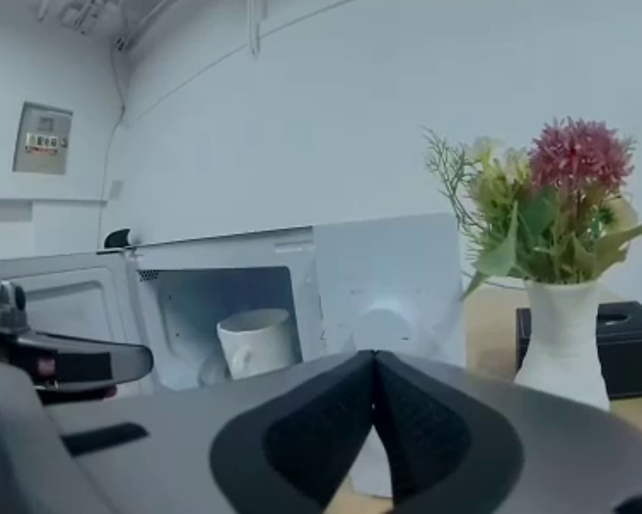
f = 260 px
### If I'm looking through this camera, how far away is the spot at pixel (x=405, y=335)? Use cm. Number only.
14.0

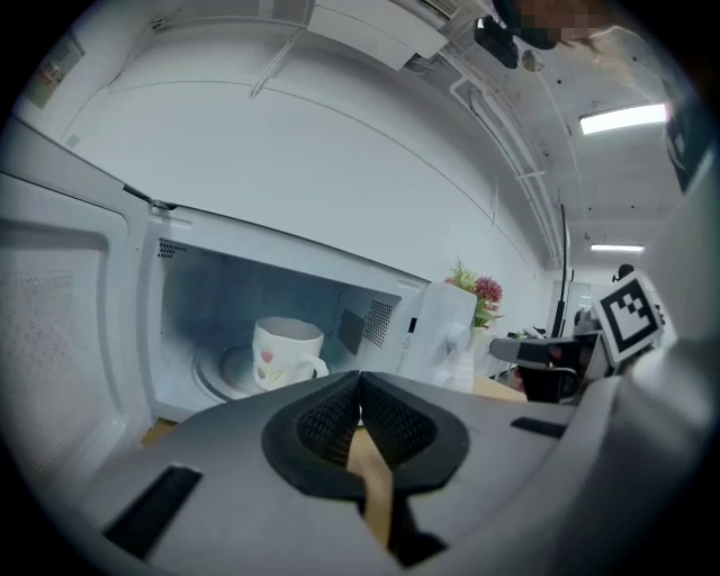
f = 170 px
### If I'm looking through this camera, how far away is the spot at pixel (x=482, y=223)? Use cm. Number only.
164.2

